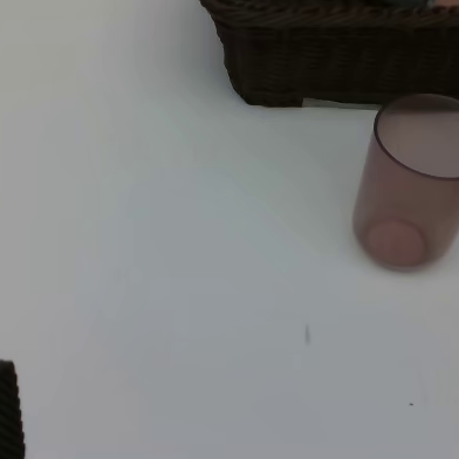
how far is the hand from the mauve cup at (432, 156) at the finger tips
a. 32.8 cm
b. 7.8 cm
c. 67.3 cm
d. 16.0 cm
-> a.
